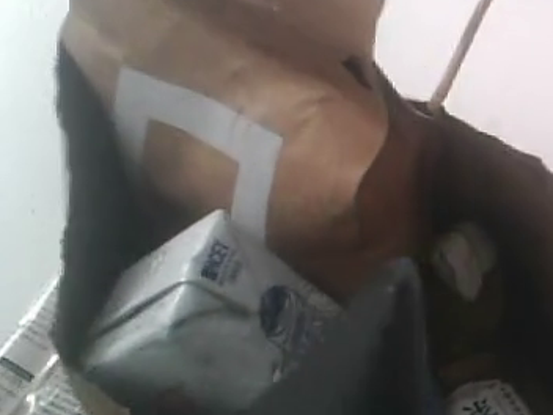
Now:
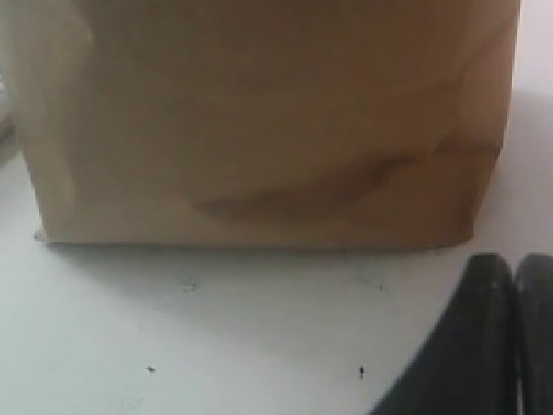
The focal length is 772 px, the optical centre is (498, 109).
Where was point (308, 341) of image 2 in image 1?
out of view
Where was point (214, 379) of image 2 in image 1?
out of view
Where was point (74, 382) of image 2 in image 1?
out of view
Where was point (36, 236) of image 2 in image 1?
out of view
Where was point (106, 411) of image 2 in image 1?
out of view
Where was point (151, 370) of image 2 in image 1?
out of view
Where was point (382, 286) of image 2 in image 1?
out of view
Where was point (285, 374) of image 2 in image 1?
out of view
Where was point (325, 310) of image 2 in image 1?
out of view
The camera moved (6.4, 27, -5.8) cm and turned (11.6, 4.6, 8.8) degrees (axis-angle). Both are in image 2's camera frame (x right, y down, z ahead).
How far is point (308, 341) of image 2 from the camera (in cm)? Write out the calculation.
Match in image 1: out of view, so can't triangulate
Estimated depth ≈ 32.3 cm
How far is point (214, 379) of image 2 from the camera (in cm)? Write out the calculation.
Match in image 1: out of view, so can't triangulate
Estimated depth ≈ 30.9 cm
